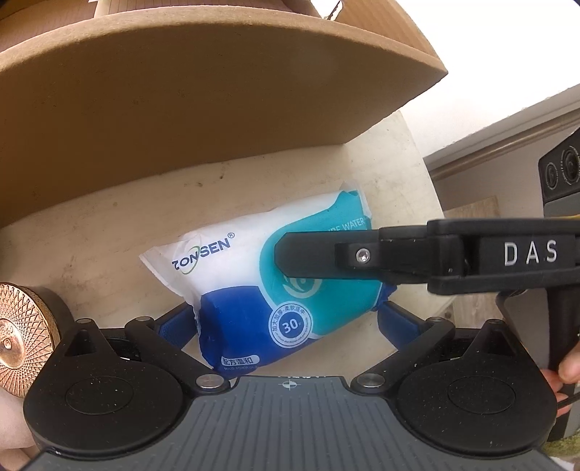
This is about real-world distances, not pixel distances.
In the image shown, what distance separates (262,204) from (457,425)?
163 millimetres

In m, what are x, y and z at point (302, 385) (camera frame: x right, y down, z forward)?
(0.002, 0.037, 0.061)

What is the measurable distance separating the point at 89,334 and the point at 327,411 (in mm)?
82

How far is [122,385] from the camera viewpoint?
51mm

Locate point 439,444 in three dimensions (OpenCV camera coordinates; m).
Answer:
(0.029, 0.042, 0.036)

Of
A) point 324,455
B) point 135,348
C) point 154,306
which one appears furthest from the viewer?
point 154,306

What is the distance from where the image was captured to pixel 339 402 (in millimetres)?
54

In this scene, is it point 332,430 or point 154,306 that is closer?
point 332,430

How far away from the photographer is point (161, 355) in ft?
0.229

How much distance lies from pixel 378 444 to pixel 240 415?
0.030 m

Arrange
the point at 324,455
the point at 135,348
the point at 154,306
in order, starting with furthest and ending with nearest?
the point at 154,306 → the point at 135,348 → the point at 324,455

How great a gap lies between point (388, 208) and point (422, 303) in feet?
0.307

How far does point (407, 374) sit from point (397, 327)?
4.8cm

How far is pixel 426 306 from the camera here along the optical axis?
22.5cm

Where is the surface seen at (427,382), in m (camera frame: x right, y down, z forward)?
(0.034, 0.037, 0.055)

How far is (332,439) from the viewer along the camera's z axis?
0.140ft

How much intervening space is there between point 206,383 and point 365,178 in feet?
0.671

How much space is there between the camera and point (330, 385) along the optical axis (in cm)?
6.1

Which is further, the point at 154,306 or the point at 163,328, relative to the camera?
the point at 154,306

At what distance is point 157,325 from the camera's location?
92 mm

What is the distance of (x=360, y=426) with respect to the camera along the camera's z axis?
0.045m

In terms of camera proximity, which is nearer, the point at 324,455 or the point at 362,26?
the point at 324,455

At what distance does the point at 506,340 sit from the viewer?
67mm
